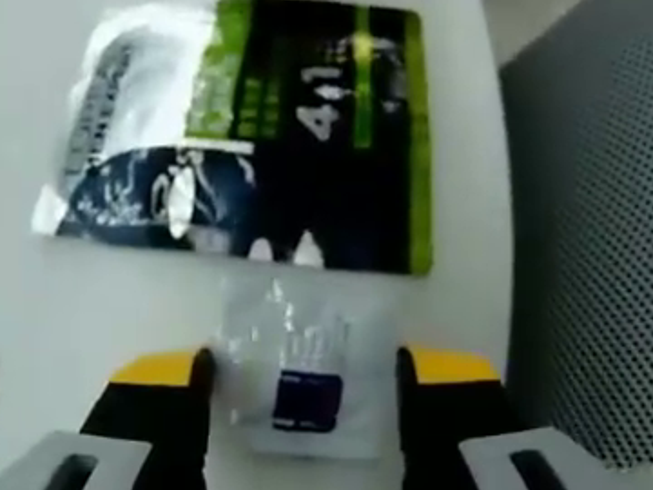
Compute the depth of the spot at pixel (209, 100) in camera coordinates.
a. 59 mm
b. 214 mm
c. 91 mm
d. 140 mm
Answer: d. 140 mm
How far off is the spot at pixel (22, 28) from whoever took this picture?
a. 143 mm
b. 98 mm
Answer: a. 143 mm
Measure the spot at pixel (242, 421) to the spot at pixel (209, 100), straight line.
a. 122 mm
b. 71 mm
Answer: a. 122 mm
From the camera's point of view, is the spot at pixel (445, 378) or the spot at pixel (51, 207) farther away?
a. the spot at pixel (51, 207)
b. the spot at pixel (445, 378)
Answer: a. the spot at pixel (51, 207)
Say the depth of the spot at pixel (33, 434).
a. 173 mm
b. 261 mm
c. 76 mm
d. 115 mm
Answer: d. 115 mm
